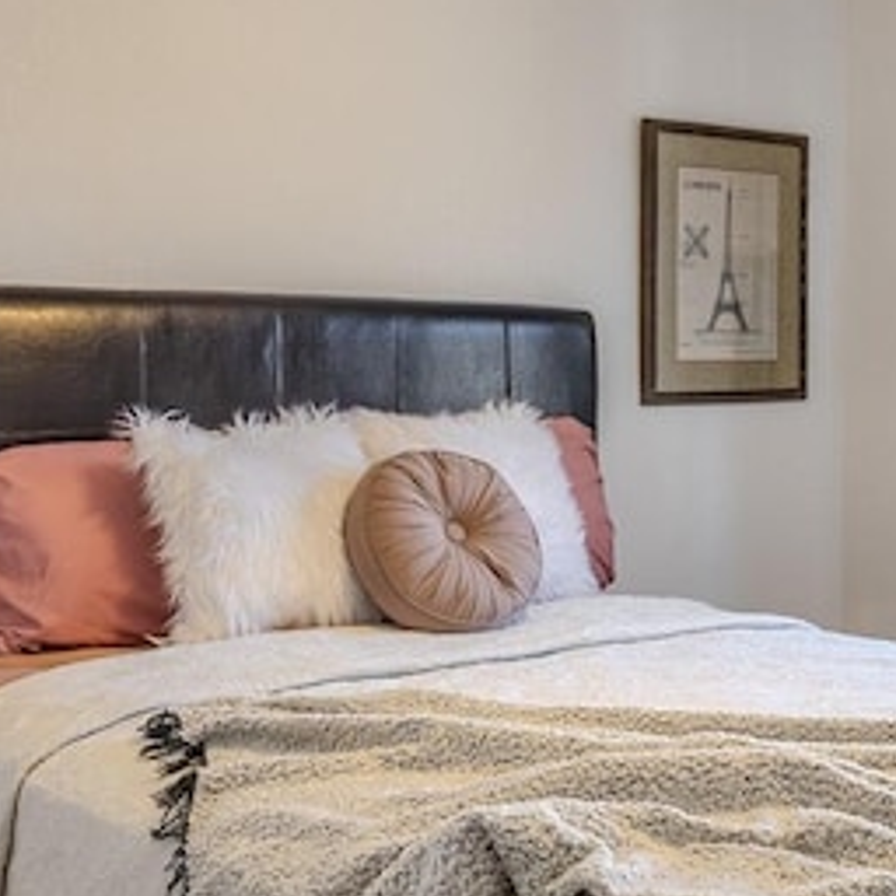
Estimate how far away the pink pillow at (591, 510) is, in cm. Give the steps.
Opposite edges: (562, 416), (613, 583)
True size ≈ 37.9 cm
Size in pixels = sqrt((613 - 562)^2 + (583 - 416)^2) = 175 px
Focal length ≈ 1600 px
Depth = focal length * true size / size in pixels = 1600 * 37.9 / 175 = 346.5 cm
